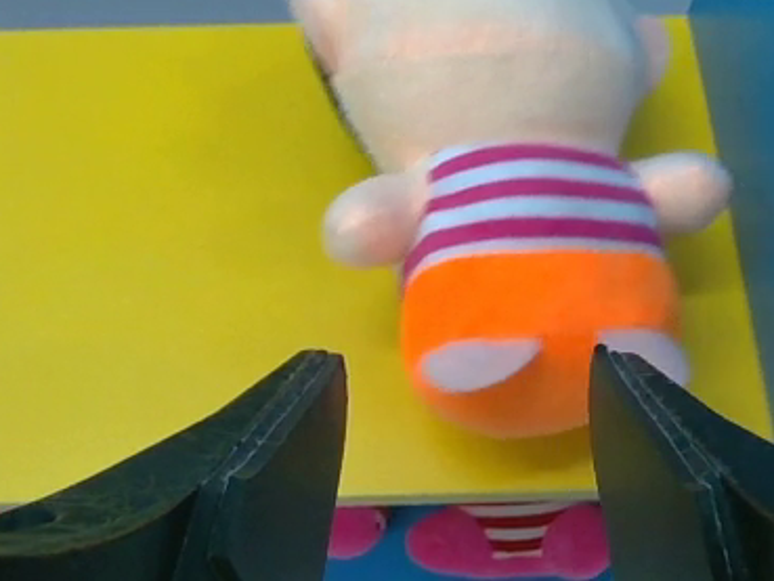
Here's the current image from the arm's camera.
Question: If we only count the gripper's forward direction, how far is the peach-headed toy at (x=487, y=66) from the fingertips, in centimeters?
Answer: about 11.3 cm

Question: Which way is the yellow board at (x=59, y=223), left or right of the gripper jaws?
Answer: left

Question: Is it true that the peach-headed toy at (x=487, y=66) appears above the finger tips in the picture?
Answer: yes

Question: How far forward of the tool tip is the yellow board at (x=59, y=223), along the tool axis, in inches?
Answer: about 4.9 in

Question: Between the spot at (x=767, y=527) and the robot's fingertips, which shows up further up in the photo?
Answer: the robot's fingertips

